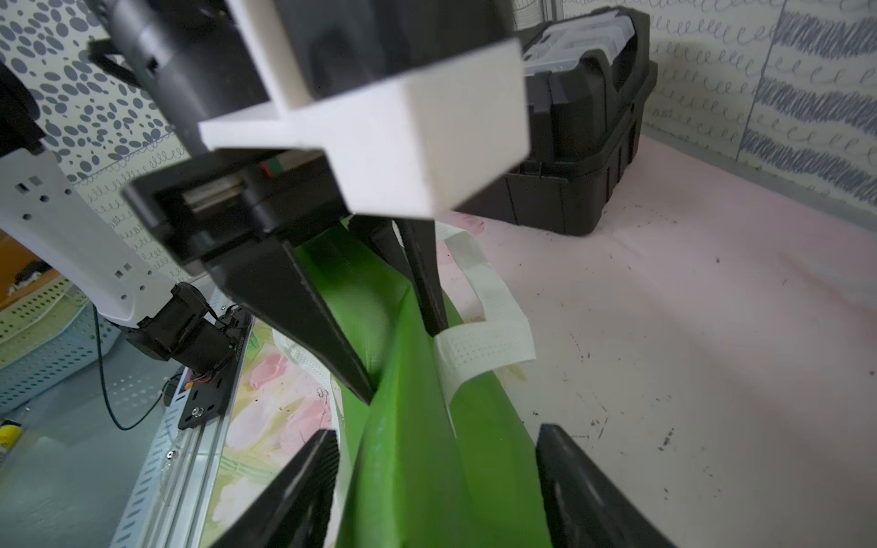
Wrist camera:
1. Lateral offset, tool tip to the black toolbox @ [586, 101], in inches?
5.4in right
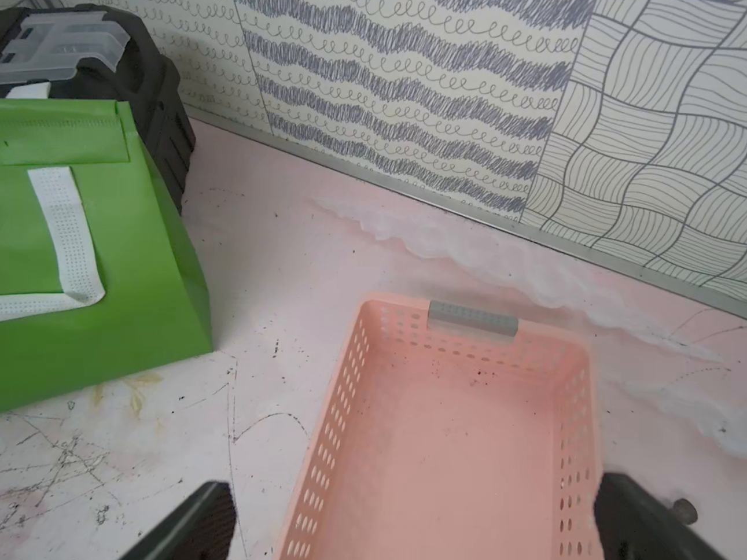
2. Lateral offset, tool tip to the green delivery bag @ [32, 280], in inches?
11.0in left
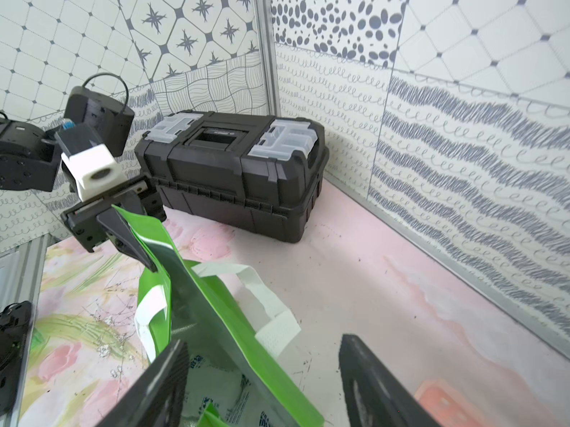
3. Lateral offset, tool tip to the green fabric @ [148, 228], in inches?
4.3in left
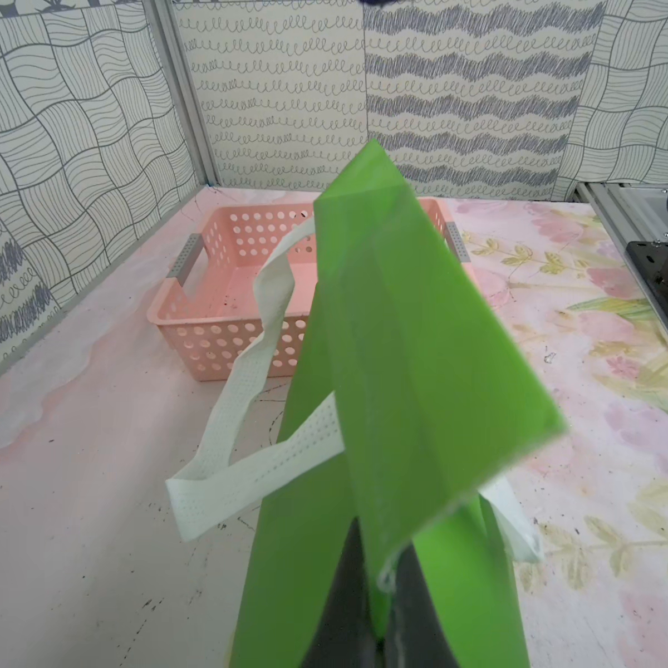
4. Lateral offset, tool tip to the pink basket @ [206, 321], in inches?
5.6in left
